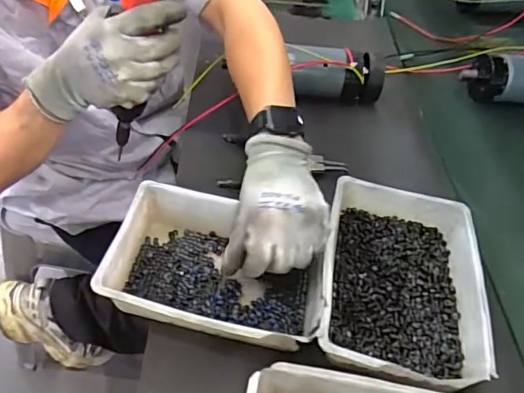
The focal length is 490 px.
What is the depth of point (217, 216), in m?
0.454
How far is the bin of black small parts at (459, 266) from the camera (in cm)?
47.6
